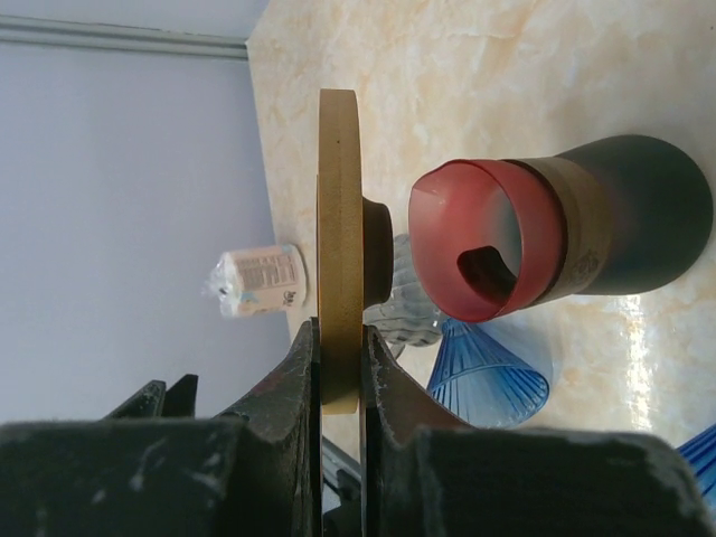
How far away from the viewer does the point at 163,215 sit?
76.5 cm

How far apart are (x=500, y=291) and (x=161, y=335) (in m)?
0.688

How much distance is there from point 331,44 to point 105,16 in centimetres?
41.6

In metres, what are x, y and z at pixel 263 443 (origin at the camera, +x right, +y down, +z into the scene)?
(-0.007, 0.013, 0.033)

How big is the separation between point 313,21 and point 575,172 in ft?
1.566

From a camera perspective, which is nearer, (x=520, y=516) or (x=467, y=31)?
(x=520, y=516)

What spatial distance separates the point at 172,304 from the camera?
77.2cm

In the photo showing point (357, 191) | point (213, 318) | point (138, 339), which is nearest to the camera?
point (357, 191)

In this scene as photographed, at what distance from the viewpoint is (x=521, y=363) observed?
0.991ft

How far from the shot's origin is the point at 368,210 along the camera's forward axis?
15.6 cm

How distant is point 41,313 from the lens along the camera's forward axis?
68.0cm

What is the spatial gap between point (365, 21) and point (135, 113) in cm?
48.3

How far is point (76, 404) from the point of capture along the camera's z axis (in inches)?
27.65

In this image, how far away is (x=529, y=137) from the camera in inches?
11.98

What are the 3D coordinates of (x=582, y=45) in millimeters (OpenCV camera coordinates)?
(136, -137, 262)

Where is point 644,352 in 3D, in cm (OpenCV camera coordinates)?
(17.1, 4.8, 25.8)

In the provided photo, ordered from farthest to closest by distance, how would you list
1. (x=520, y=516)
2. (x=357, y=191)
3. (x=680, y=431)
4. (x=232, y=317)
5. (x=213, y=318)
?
(x=213, y=318) → (x=232, y=317) → (x=680, y=431) → (x=357, y=191) → (x=520, y=516)

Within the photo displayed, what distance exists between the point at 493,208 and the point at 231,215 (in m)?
0.671

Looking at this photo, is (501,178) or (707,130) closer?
(501,178)

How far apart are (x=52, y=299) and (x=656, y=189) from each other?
2.602ft

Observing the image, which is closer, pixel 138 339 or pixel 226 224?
pixel 138 339

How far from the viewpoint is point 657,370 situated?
0.253 meters

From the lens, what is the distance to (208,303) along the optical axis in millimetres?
801
